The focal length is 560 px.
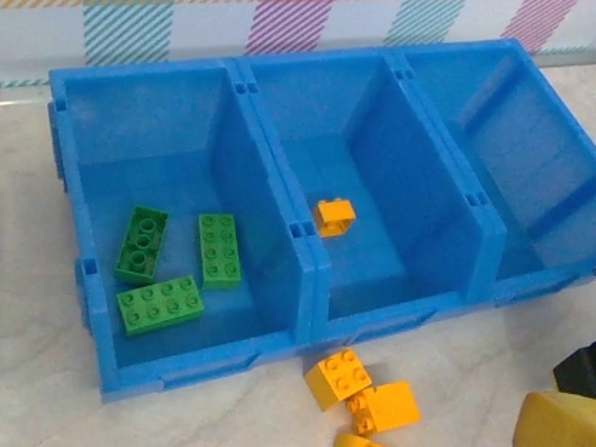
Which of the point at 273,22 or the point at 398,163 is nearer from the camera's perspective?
the point at 398,163

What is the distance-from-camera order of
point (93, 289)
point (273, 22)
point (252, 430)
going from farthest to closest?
1. point (273, 22)
2. point (252, 430)
3. point (93, 289)

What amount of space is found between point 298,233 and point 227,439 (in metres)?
0.165

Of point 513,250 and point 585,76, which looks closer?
point 513,250

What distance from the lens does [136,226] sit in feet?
1.542

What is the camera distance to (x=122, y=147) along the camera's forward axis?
49.3 centimetres

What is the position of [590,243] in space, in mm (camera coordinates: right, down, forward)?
(266, 18, 547)

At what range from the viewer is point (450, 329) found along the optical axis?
52.7 cm

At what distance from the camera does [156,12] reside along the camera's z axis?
0.535m

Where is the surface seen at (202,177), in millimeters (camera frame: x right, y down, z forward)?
(-91, -44, 528)

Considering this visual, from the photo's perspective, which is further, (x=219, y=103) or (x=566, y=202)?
(x=566, y=202)

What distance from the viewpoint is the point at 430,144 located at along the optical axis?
1.593ft

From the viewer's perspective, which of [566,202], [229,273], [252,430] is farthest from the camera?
[566,202]

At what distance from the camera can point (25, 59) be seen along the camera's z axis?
52.4cm

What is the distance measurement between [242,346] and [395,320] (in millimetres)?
127

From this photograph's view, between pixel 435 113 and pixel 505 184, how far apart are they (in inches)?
6.66

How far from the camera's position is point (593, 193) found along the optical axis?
0.538m

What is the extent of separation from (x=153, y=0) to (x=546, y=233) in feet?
1.470

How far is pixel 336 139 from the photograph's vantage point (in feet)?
1.965

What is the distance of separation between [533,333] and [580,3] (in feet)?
1.517

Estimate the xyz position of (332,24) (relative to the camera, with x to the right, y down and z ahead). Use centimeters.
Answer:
(3.8, -22.4, 63.6)

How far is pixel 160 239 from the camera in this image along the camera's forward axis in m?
0.459

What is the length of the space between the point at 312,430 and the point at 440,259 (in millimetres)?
179
